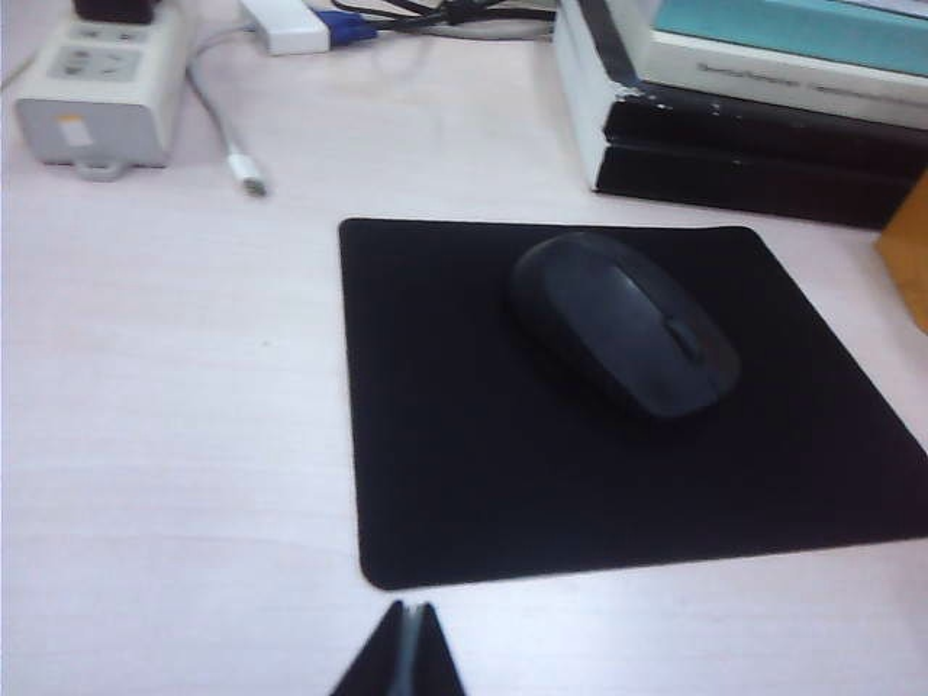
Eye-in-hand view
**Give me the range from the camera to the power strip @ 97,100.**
27.9 centimeters from the camera.

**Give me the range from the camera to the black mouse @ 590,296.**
24.4 centimeters from the camera.

